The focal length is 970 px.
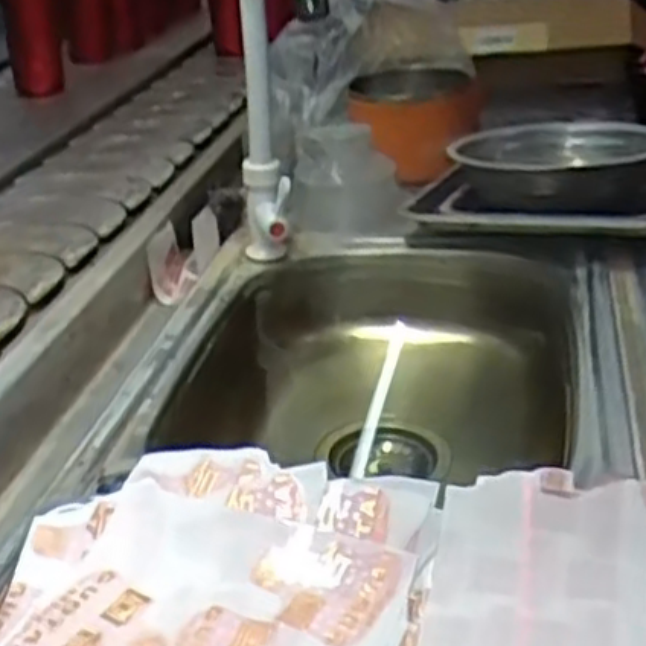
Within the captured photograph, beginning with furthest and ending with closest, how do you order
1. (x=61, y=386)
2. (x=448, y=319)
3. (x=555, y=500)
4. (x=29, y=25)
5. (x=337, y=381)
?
1. (x=29, y=25)
2. (x=448, y=319)
3. (x=337, y=381)
4. (x=61, y=386)
5. (x=555, y=500)

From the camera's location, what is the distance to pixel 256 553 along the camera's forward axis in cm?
52.2

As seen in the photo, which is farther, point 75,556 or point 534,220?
point 534,220

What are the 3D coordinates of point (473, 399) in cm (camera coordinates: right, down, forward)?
(12.3, 6.4, 80.9)

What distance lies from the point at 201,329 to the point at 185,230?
0.180 metres

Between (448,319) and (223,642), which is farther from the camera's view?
(448,319)

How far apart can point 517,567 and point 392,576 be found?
0.065 m

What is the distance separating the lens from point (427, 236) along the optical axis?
937 mm

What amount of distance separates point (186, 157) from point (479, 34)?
1.426ft

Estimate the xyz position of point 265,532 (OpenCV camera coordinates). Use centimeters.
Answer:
(-3.2, 11.7, 53.3)

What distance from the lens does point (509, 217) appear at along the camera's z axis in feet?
2.932

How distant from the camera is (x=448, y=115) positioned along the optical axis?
3.768ft

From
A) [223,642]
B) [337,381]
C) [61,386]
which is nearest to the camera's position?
[223,642]

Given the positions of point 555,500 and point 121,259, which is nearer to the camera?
point 555,500

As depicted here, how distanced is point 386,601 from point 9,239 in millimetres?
604

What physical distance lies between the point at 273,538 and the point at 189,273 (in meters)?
0.477

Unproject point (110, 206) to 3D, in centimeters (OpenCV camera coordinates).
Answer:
(-22.0, -12.0, 100.7)

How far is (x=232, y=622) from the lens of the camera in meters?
0.482

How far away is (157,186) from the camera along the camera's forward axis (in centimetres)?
107.2

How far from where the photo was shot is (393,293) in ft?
3.153

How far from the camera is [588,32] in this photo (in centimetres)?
143.1

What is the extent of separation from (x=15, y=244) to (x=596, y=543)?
0.640 m

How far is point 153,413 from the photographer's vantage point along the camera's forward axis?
0.698 m
